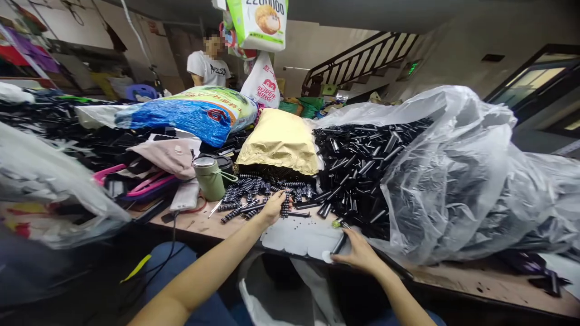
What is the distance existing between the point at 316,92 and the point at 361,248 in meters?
3.407

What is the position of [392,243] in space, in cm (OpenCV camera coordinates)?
(26.6, 27.6, 35.5)

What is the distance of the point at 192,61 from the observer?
1264 mm

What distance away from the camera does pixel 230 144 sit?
0.761 m

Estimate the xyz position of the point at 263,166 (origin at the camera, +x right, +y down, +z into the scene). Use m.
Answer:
(-0.115, 0.038, 0.699)

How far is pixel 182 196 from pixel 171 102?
22.09 inches

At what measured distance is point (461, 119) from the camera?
441 mm

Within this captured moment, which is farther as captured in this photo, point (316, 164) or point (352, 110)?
point (352, 110)

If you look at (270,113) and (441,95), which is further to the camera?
(270,113)

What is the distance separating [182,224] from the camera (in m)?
0.448

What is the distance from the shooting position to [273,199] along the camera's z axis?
394mm

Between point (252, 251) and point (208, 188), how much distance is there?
0.347 metres

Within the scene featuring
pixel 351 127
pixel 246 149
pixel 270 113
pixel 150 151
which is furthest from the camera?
pixel 270 113

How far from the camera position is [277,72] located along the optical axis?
377.2cm

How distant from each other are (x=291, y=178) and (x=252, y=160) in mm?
208

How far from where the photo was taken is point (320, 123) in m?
1.014

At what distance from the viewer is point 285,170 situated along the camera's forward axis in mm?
644

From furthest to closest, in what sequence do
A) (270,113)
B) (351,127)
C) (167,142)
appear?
(270,113) → (351,127) → (167,142)

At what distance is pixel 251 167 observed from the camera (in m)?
0.687

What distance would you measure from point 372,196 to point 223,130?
2.418 feet

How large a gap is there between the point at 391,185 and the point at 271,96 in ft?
3.896

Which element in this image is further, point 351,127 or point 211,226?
point 351,127

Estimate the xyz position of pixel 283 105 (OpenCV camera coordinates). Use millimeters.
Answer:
(-66, -1250, 2396)
